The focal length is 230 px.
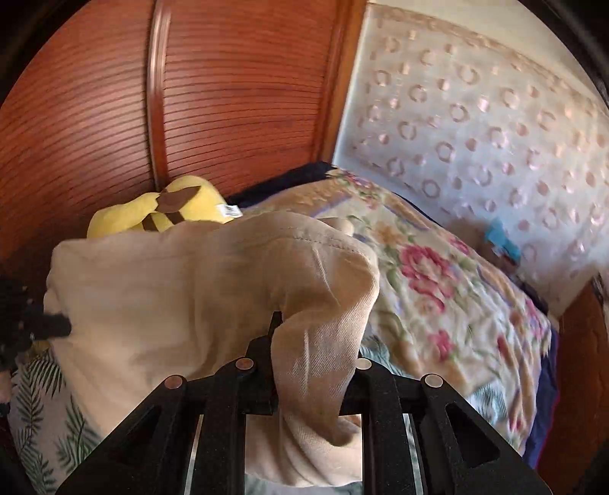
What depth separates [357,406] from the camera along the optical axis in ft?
0.213

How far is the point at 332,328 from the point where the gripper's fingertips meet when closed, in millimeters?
56

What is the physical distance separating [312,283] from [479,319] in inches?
31.90

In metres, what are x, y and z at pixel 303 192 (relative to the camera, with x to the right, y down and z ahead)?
(0.004, -0.248, 0.824)

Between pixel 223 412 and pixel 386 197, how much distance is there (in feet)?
3.578

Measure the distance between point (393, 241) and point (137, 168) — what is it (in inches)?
33.39

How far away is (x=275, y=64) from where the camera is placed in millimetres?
541

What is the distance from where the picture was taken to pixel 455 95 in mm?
1001

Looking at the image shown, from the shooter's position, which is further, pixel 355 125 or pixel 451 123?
pixel 355 125

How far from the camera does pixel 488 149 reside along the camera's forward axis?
1029mm

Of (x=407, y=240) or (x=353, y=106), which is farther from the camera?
(x=353, y=106)

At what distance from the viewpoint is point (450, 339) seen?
541mm

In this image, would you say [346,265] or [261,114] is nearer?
[346,265]

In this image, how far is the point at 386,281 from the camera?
647mm

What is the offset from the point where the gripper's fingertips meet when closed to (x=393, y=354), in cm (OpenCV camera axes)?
(21.2, 18.0, 35.7)

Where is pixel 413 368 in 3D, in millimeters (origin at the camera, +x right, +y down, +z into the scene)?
(255, 247, 456)

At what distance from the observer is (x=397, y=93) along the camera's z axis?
1267mm

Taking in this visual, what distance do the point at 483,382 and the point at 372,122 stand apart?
69.69 inches

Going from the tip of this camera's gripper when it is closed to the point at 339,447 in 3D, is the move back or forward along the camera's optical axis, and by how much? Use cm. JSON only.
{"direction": "back", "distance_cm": 6.2}

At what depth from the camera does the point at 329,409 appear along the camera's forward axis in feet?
0.219

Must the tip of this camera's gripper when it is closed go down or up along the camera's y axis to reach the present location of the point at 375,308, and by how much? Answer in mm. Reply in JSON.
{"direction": "down", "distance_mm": 83}

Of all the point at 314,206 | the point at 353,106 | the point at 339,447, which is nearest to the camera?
the point at 339,447

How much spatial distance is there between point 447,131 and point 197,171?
152.6 centimetres

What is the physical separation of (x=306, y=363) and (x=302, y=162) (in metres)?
0.975

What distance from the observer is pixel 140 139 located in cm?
43.1

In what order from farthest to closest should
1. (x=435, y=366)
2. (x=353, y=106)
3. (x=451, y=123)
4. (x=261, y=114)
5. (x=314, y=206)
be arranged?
(x=353, y=106), (x=451, y=123), (x=314, y=206), (x=261, y=114), (x=435, y=366)

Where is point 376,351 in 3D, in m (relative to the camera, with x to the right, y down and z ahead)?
(0.170, 0.207, 0.491)
